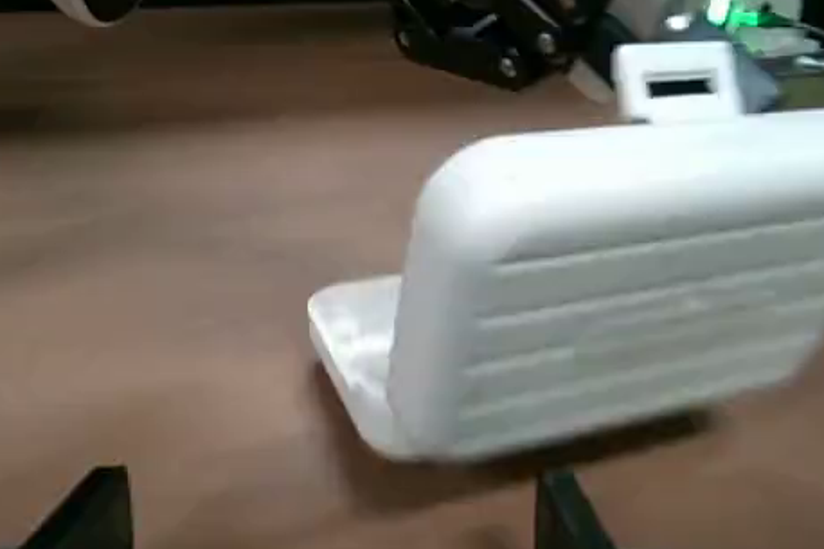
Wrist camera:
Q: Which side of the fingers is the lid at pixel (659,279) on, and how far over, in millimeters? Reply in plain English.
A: The off-center distance of the lid at pixel (659,279) from the gripper centerline is 62 mm to the right.
